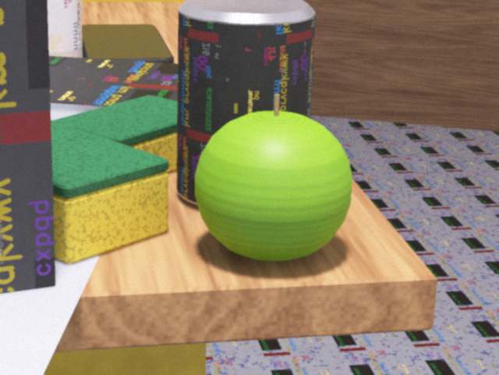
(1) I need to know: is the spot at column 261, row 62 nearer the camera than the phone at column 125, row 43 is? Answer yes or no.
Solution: yes
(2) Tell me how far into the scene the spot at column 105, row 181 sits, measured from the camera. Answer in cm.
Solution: 53.6
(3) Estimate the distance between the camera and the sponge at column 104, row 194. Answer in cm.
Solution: 53.8
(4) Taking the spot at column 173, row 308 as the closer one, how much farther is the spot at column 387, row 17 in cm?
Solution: 324.1
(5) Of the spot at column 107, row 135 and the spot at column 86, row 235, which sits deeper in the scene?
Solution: spot at column 107, row 135
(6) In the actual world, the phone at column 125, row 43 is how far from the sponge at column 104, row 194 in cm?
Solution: 46.6
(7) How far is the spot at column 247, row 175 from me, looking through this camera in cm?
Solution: 51.0
